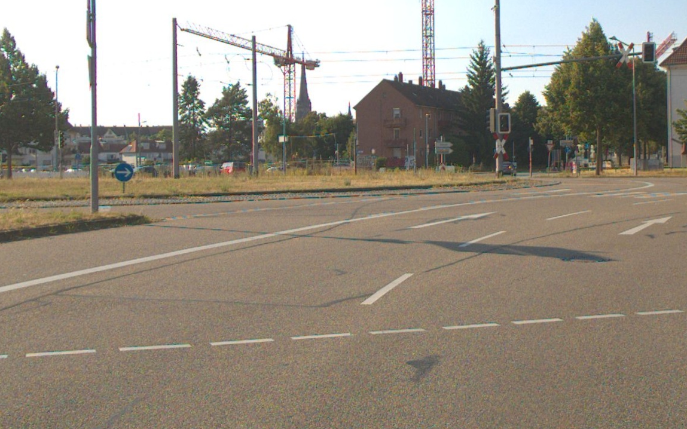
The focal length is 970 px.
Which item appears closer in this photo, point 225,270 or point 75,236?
point 225,270

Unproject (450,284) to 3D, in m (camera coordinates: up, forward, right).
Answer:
(-0.79, 11.47, 1.27)

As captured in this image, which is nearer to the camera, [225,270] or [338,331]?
[338,331]

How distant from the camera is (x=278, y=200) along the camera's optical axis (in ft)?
98.3

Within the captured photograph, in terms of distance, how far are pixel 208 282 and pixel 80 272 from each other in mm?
2108

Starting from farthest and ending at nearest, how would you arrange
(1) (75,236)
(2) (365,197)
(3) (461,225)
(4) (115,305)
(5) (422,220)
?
1. (2) (365,197)
2. (5) (422,220)
3. (3) (461,225)
4. (1) (75,236)
5. (4) (115,305)

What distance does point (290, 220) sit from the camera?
2195 centimetres

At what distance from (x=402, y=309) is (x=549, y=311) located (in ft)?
4.79

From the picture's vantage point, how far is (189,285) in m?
11.6

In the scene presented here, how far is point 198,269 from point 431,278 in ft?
11.0

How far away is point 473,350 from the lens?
7640 mm

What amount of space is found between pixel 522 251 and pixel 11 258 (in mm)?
7770

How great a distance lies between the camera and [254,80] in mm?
61630

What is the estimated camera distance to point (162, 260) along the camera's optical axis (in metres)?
14.5

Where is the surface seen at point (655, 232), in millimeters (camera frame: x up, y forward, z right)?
(-333, 18084, 5925)

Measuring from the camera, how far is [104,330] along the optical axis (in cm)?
872

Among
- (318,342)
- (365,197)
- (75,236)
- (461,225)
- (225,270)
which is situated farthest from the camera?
(365,197)

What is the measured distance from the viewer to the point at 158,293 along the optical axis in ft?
36.0

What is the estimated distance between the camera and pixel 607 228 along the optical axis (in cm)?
1926

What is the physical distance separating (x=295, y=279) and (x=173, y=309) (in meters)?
2.58

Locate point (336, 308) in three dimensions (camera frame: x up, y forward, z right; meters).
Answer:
(-0.90, 9.77, -0.06)

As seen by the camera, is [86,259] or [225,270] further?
[86,259]

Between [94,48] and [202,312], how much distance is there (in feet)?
43.9
